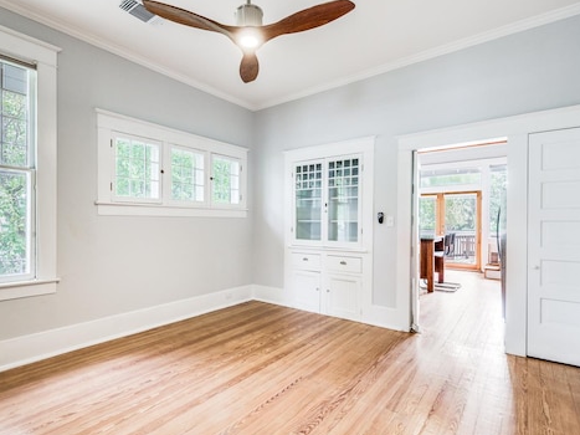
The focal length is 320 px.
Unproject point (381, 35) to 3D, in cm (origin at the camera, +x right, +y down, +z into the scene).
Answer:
(92, -186, 338)

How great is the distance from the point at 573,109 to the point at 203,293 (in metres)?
4.43

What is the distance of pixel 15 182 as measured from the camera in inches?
107

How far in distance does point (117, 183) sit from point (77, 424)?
7.65 feet

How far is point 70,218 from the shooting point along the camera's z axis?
3050mm

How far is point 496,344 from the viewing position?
3.49 metres

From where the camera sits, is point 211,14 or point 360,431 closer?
point 360,431

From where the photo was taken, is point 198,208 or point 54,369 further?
point 198,208

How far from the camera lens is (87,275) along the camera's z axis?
3178mm

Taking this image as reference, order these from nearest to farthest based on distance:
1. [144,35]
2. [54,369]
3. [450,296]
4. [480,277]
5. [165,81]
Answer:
[54,369], [144,35], [165,81], [450,296], [480,277]

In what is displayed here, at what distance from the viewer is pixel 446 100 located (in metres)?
3.69

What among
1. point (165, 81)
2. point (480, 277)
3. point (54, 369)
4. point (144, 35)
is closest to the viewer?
point (54, 369)

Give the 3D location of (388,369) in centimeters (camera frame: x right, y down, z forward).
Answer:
(84, 133, 287)

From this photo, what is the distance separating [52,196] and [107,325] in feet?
4.71

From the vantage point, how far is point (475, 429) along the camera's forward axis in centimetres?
208

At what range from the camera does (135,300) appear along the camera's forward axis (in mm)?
3590

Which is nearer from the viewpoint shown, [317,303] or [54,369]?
[54,369]

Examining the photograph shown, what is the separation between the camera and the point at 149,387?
7.96 feet

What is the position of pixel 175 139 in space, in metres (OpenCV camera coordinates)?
(-1.47, -0.99, 4.02)

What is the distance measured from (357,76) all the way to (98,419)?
4384 millimetres

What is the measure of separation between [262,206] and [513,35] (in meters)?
3.61

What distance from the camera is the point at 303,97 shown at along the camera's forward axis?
4770mm

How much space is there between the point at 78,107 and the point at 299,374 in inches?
131
